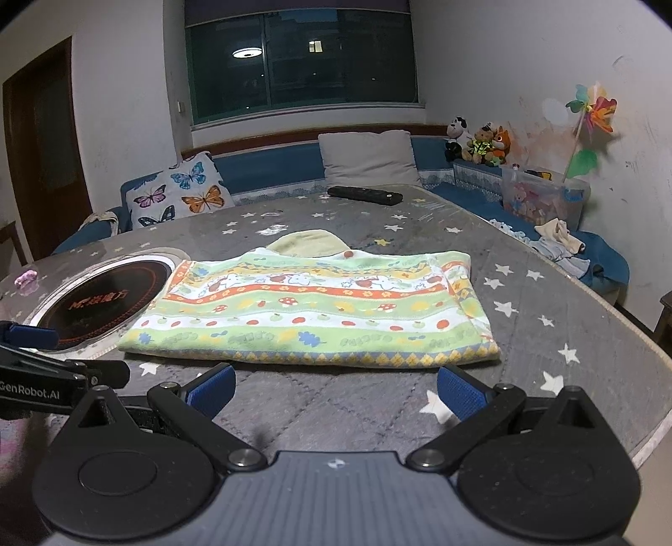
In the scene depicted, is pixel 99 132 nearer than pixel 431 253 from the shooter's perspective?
No

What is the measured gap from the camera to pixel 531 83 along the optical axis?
3.904 ft

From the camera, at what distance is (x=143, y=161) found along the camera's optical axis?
1.727m

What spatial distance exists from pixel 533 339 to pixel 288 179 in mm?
1881

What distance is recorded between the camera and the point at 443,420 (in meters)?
0.164

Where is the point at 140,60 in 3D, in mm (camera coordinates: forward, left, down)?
(1352, 1344, -1573)

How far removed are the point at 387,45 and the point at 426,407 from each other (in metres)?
3.170

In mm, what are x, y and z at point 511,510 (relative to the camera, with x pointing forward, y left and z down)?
(35, -29, 36)

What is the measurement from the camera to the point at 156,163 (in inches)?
69.58

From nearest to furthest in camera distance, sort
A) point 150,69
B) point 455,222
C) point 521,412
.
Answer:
1. point 521,412
2. point 455,222
3. point 150,69

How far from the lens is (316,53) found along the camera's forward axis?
218.8cm

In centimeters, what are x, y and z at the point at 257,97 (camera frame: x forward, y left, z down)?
(229.6, 69.7, -170.6)

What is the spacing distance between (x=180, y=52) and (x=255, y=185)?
1503 mm

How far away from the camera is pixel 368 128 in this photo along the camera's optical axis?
2.240 metres

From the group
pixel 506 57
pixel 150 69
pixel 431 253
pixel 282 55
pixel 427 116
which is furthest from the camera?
pixel 427 116

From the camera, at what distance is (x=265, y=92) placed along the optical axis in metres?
2.288

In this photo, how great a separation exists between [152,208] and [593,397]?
1885mm

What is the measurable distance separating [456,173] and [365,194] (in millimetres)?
1659

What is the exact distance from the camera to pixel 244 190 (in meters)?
1.843

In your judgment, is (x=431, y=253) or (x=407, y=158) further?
(x=407, y=158)

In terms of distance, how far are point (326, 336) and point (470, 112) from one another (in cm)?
231.8

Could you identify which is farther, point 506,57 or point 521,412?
point 506,57

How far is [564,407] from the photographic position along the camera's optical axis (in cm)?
6.6
